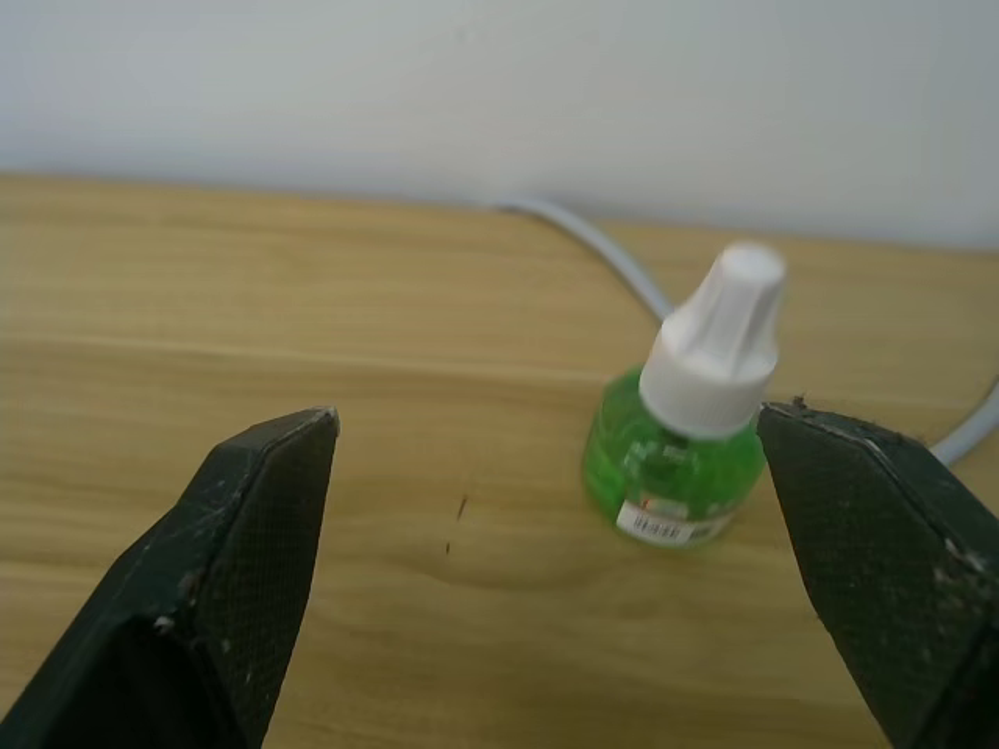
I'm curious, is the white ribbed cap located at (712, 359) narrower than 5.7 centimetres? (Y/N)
Y
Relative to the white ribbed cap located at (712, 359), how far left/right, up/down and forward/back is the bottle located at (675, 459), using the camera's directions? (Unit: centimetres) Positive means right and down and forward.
[-0.4, +2.3, +1.4]
